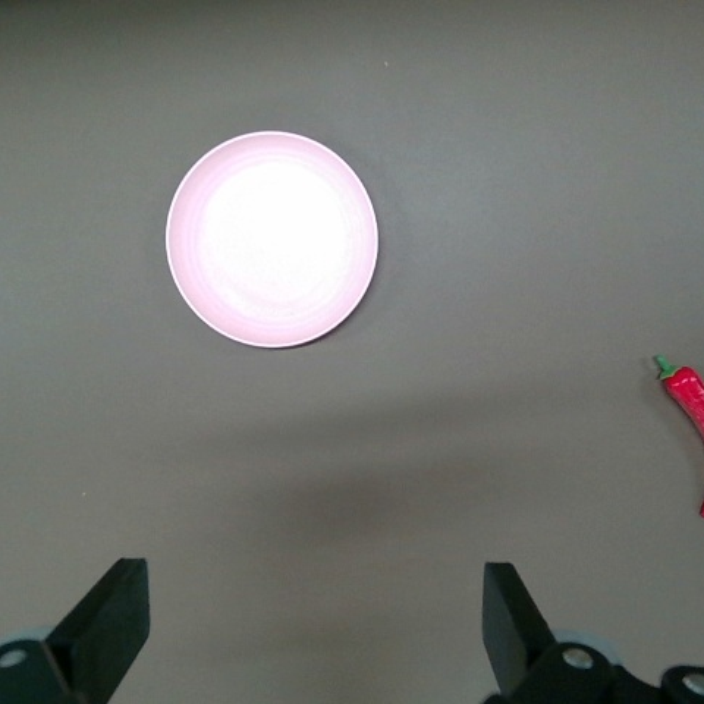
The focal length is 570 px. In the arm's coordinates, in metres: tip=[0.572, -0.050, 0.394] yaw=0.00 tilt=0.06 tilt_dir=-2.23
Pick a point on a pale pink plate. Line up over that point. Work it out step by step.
Pale pink plate: at (272, 231)
Going straight down, the gripper lands at: (358, 366)
Offset right in the image ≈ -0.079 m
Offset up in the image ≈ 0.133 m
Image right, in the arm's axes = (cos(yaw), sin(yaw)) = (cos(0.00), sin(0.00)) = (1.000, 0.000)
Image up, in the arm's axes = (-sin(yaw), cos(yaw)) = (0.000, 1.000)
Move = offset right × image right + offset up × image up = -0.079 × (1.000, 0.000) + 0.133 × (0.000, 1.000) = (-0.079, 0.133) m
New position = tip + move = (0.572, -0.050) + (-0.079, 0.133) = (0.493, 0.083) m
Distance to move = √((-0.079)² + 0.133²) = 0.155 m
Lined up to begin with (within 0.02 m)? 0.155 ≥ 0.02, so no
